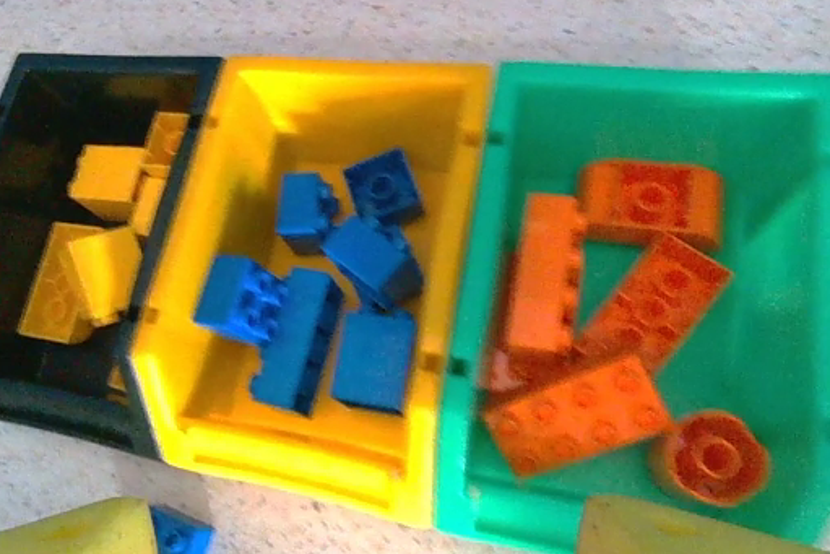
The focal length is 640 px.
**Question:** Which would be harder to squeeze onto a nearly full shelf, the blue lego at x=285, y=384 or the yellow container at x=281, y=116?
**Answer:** the yellow container

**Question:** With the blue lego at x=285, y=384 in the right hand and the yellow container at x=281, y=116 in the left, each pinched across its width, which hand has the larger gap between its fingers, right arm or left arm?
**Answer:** left arm

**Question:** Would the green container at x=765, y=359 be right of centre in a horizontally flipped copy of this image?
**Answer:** no

